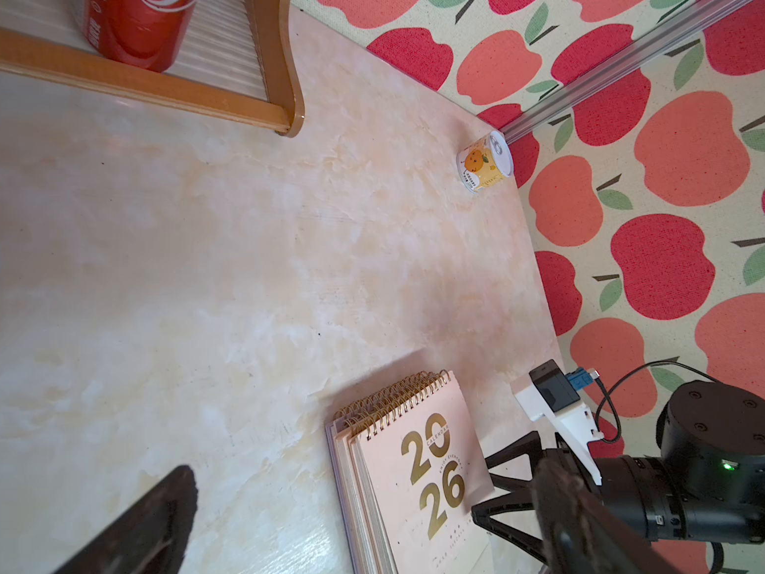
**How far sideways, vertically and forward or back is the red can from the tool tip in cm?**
The fingertips need to go 14.4 cm left, 13.2 cm up and 19.5 cm forward.

